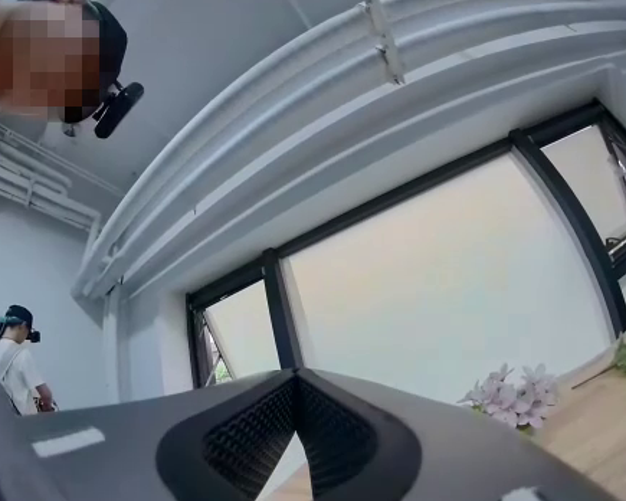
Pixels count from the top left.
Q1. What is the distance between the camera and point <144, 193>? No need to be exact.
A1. 95 cm

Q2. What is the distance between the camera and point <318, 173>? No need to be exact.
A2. 111 cm

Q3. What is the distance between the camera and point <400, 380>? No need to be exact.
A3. 93 cm

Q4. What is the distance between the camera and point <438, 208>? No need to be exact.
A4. 111 cm

